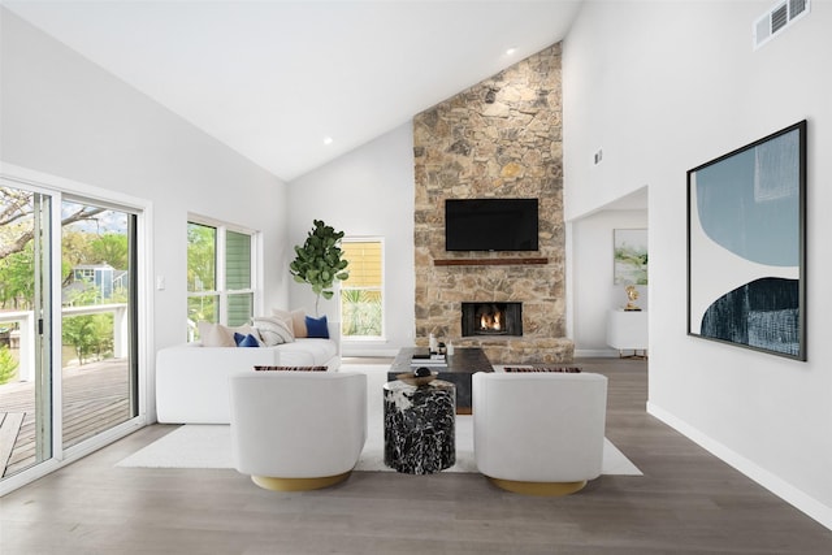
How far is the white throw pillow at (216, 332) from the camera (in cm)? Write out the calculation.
Endpoints: (198, 333), (234, 333)
Physical size ≈ 31.2 cm
Size in the image = 234 − 198 = 36 px
Focal length ≈ 520 px
Distance from the camera = focal length × physical size / size in the image = 520 × 31.2 / 36 = 450.7 cm
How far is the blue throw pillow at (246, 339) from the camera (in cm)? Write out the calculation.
Endpoints: (234, 340), (259, 341)
Physical size ≈ 21.9 cm
Size in the image = √((259 − 234)² + (341 − 340)²) = 25 px
Distance from the camera = focal length × physical size / size in the image = 520 × 21.9 / 25 = 455.5 cm
